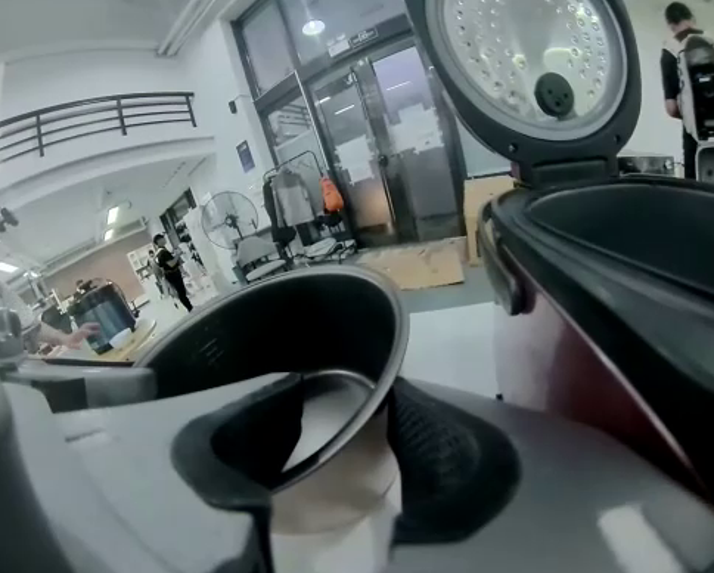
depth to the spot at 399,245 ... 9 feet.
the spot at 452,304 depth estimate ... 5 feet.
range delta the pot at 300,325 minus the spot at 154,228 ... -15 feet.
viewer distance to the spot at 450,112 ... 6 feet.
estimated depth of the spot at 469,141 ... 7 feet.
